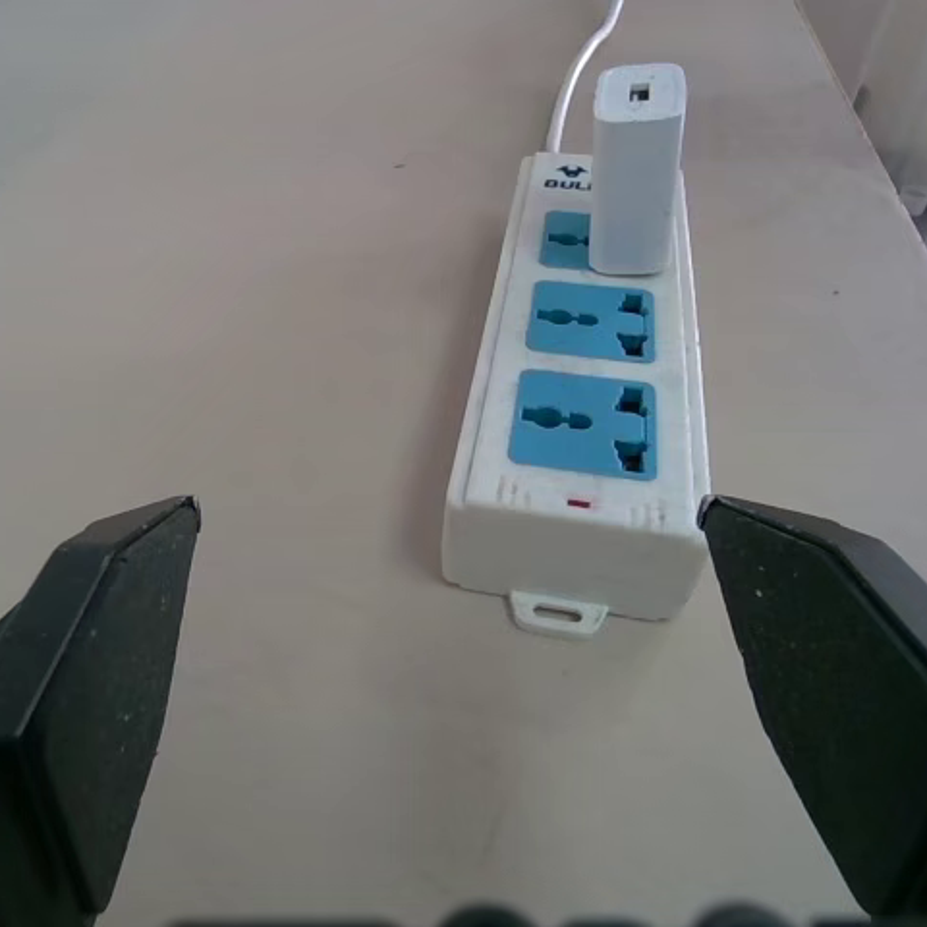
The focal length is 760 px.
Question: Locate the white charger and estimate the distance from the camera (inches).
Answer: (636, 170), 8 inches

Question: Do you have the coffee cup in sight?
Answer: no

